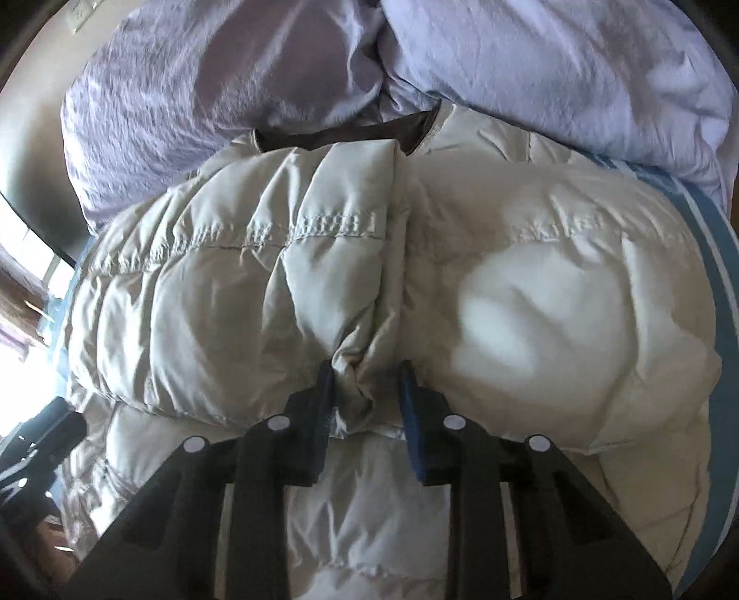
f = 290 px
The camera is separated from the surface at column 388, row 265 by 4.5 in.
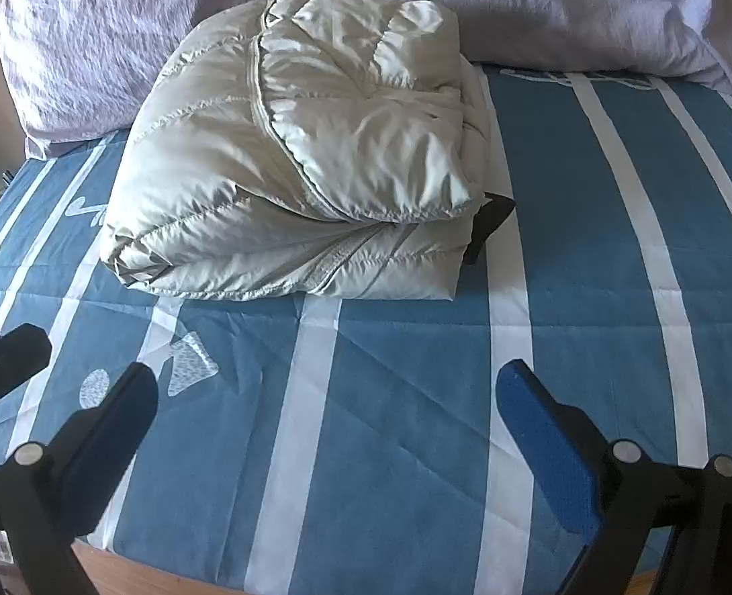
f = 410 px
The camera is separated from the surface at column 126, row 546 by 8.3 in.
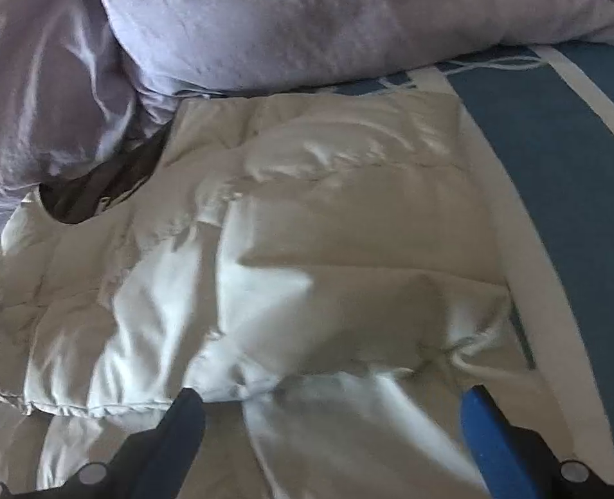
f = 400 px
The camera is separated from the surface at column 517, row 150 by 9.1 in.
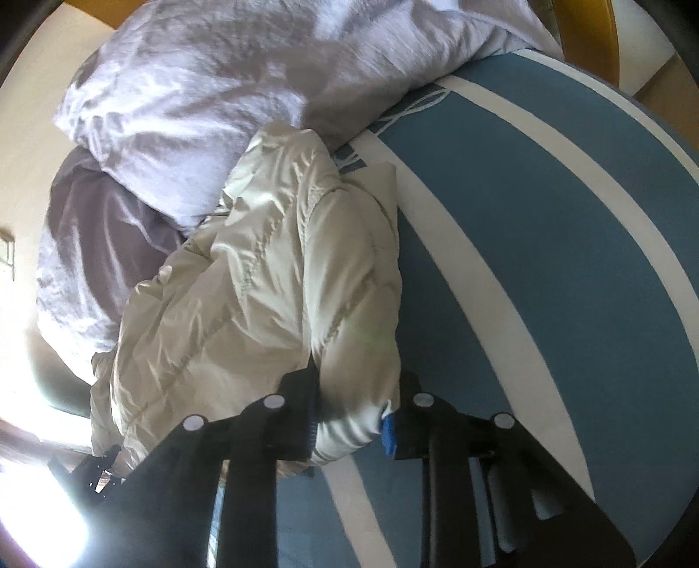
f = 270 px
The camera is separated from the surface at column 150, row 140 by 8.0 in.
